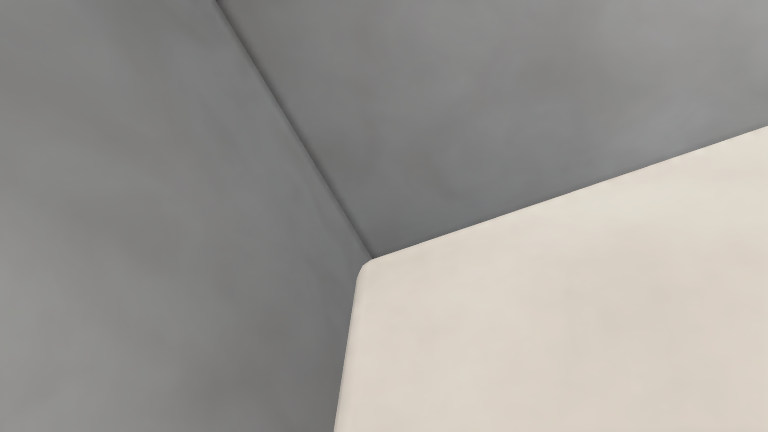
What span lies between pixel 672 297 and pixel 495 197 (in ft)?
5.127

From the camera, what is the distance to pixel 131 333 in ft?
2.305

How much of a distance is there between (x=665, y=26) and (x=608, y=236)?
1.484 m

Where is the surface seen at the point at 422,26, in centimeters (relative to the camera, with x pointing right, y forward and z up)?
(13.0, 140.1, 64.2)

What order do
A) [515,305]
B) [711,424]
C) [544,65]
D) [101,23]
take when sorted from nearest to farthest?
[711,424], [515,305], [101,23], [544,65]

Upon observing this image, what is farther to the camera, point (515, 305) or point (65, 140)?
point (65, 140)

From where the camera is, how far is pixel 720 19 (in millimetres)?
1348

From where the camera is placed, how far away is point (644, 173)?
311 millimetres

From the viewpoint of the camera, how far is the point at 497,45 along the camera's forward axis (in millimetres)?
1422

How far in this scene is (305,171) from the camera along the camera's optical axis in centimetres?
159.3

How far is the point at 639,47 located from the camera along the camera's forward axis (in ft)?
4.609

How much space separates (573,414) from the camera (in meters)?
0.199

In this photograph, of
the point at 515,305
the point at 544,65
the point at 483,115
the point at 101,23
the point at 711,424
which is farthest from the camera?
the point at 483,115

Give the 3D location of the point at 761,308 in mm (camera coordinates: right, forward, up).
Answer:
(183, 200, -45)

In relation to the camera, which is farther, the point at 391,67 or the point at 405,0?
the point at 391,67

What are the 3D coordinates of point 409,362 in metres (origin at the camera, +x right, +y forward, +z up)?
(0.016, 0.267, -0.094)

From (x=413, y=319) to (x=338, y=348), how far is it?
3.727 ft

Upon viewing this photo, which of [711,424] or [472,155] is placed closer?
[711,424]

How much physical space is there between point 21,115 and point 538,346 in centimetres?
81.8

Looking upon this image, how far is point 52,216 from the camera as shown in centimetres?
64.7

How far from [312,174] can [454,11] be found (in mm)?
779

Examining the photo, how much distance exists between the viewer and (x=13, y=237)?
1.923ft

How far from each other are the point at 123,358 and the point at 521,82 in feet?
4.652
